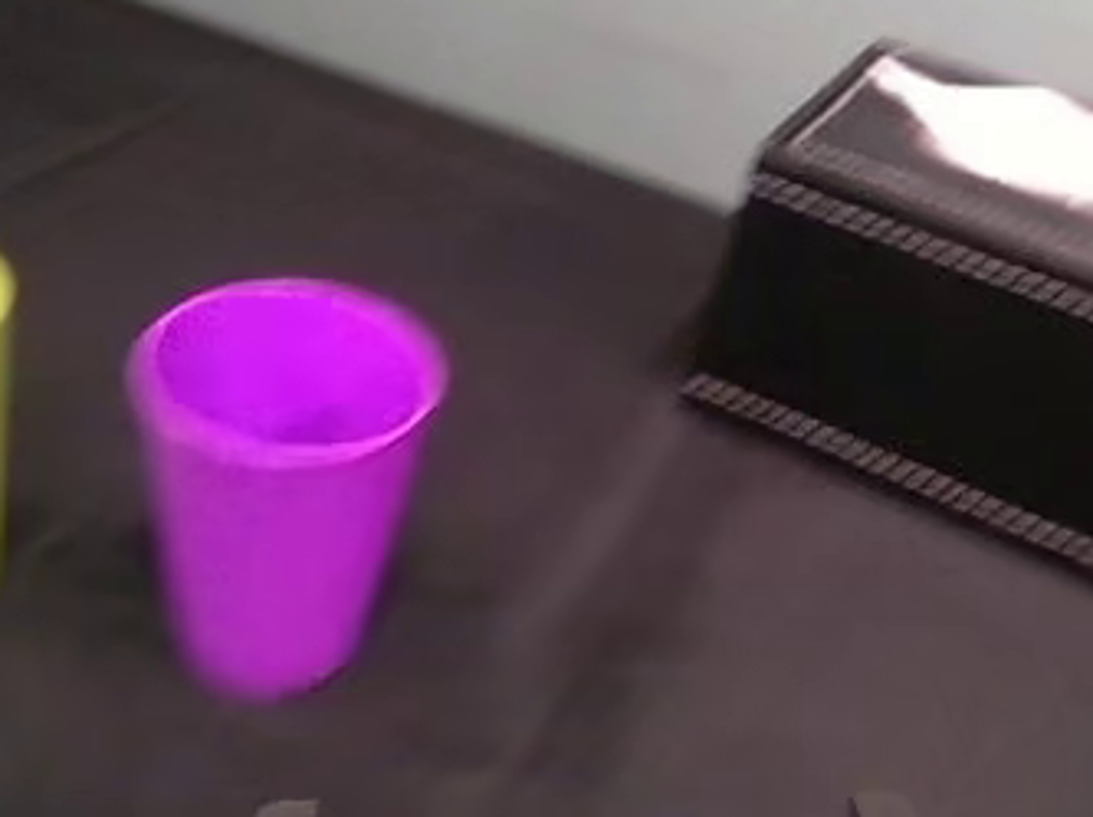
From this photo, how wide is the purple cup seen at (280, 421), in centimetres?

6.0 centimeters.

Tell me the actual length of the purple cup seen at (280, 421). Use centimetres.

9.4 centimeters.

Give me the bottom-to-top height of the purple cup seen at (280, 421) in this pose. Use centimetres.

8.2 centimeters.

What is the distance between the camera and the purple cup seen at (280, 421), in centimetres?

32.0 centimeters.

